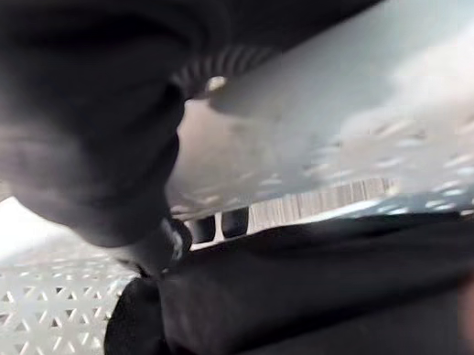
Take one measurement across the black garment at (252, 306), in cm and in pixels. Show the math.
Physical size ≈ 13.3 cm
Edge pixels: (117, 306), (462, 306)
Size in the image = 462 - 117 = 345 px
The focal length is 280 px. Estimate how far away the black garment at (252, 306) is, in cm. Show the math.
Distance = focal length × physical size / size in the image = 280 × 13.3 / 345 = 10.8 cm
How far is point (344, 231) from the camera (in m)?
0.113
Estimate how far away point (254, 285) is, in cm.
10.8
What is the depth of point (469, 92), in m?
0.058
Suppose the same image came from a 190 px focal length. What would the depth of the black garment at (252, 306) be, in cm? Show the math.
Distance = focal length × physical size / size in the image = 190 × 13.3 / 345 = 7.3 cm
